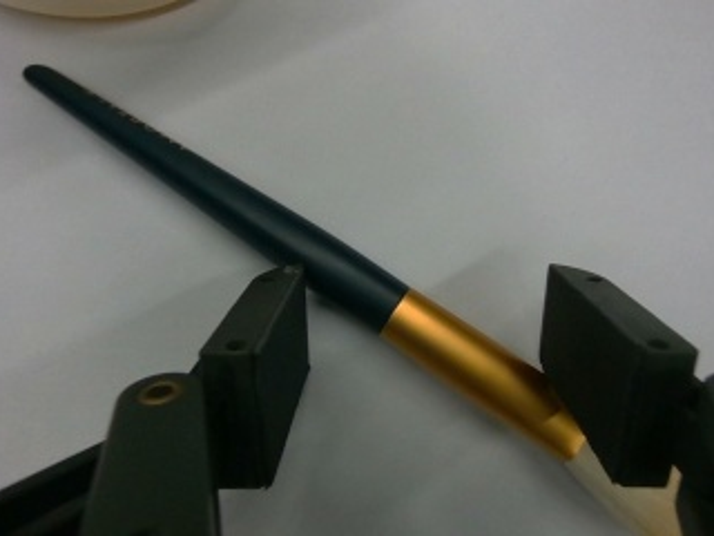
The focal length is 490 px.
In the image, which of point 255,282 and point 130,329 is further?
point 130,329

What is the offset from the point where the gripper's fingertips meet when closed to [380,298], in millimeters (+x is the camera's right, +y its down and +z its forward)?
(-12, -1, -11)

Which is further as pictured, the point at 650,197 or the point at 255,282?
the point at 650,197

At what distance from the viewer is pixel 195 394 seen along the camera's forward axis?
0.062 m

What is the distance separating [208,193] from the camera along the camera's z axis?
11.1cm

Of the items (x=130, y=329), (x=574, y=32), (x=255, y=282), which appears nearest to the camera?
(x=255, y=282)

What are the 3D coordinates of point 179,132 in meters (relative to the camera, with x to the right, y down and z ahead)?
(-0.044, -0.034, 0.123)

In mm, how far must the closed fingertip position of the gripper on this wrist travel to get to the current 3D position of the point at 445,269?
9

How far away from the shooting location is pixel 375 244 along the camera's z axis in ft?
0.380

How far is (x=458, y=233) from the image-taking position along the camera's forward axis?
0.117 meters

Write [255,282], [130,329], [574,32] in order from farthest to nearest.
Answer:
[574,32] → [130,329] → [255,282]

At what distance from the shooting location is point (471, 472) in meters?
0.100

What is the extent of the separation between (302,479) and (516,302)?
0.061m

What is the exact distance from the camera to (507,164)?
0.124m

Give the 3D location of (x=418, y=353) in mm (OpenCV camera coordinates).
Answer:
(13, 18, 101)

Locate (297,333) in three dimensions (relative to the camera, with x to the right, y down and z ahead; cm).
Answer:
(-1.0, 1.1, 8.4)

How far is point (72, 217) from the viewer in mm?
115

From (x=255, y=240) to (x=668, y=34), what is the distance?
13.6 centimetres

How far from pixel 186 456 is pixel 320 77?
105 millimetres

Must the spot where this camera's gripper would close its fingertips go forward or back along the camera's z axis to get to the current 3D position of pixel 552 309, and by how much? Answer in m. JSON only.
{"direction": "back", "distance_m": 0.025}

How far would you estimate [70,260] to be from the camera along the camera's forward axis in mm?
112

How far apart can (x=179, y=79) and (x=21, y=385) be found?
0.264 feet

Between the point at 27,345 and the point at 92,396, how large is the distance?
18mm

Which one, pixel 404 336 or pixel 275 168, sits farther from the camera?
pixel 275 168

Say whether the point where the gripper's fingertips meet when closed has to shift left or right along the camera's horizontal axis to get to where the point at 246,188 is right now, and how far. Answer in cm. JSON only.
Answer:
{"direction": "left", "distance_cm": 4.2}

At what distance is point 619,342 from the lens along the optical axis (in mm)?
67

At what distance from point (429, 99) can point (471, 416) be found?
0.082m
